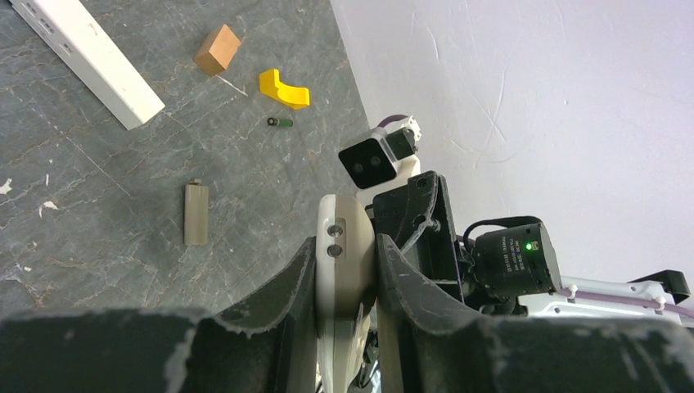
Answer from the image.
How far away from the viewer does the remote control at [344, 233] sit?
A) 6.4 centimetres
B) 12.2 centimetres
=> B)
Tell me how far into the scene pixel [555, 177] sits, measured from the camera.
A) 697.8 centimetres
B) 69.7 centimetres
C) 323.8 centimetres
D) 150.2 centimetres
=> B)
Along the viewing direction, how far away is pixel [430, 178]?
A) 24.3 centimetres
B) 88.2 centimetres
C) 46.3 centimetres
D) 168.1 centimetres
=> A)
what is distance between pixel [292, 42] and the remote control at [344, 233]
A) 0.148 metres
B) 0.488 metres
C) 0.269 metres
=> B)
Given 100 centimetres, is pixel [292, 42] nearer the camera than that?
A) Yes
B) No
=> A)
